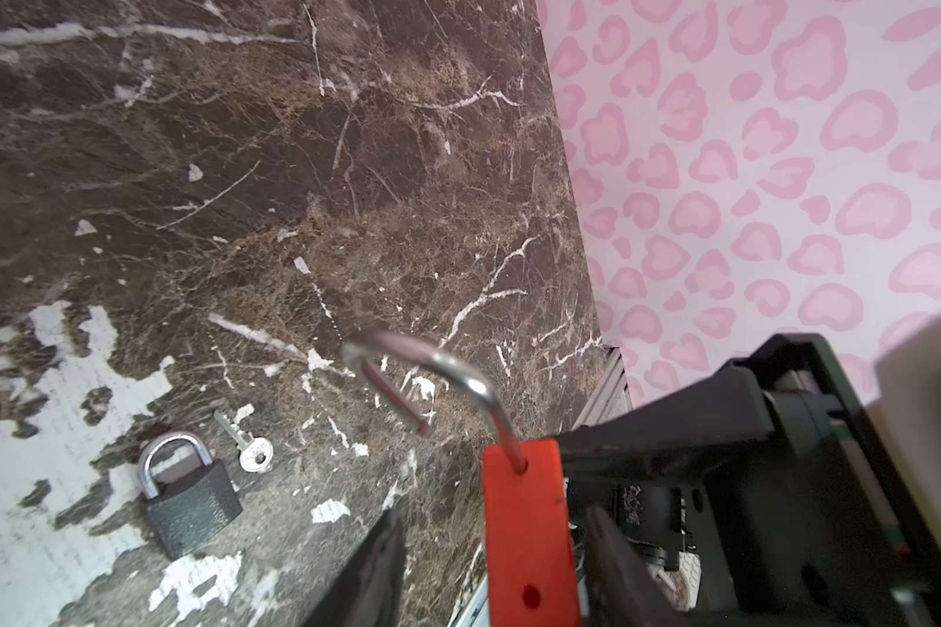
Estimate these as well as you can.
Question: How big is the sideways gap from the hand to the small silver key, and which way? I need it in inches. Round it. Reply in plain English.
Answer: 5 inches to the left.

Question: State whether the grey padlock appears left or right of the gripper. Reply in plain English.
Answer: My answer: left.

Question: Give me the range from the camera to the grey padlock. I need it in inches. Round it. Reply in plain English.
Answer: I'd say 7 inches.

